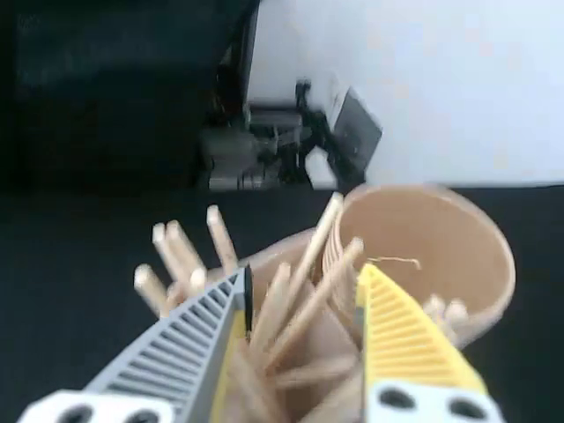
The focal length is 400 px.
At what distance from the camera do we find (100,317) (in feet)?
1.031

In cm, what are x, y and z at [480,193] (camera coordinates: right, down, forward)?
(26.5, -1.7, 51.1)

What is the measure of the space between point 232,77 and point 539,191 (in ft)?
3.950

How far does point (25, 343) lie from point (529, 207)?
21.99 inches

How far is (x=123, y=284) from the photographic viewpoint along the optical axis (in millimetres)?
338

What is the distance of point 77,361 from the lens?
28.9cm

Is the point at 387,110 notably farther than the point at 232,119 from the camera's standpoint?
No

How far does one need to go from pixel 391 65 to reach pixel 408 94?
11.4cm

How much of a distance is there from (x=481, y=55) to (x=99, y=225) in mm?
792

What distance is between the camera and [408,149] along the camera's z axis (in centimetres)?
102.2

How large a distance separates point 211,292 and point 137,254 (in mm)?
272

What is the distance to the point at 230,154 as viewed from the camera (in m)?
1.397

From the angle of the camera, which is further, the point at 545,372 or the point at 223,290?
the point at 545,372

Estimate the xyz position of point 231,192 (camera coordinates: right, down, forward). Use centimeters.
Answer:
(-4.5, -1.5, 43.4)

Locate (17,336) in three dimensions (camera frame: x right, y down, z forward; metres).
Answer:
(-0.187, 0.095, 0.294)

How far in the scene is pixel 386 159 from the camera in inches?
43.69

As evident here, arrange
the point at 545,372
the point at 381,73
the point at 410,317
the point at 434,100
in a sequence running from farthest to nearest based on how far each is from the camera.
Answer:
the point at 381,73, the point at 434,100, the point at 545,372, the point at 410,317

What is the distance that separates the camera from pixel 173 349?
0.291 feet

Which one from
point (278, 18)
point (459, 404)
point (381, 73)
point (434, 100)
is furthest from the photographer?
point (278, 18)

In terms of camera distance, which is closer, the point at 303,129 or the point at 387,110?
the point at 387,110

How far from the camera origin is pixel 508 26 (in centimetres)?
74.7

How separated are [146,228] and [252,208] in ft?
0.356

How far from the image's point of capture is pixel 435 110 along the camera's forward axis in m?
0.929
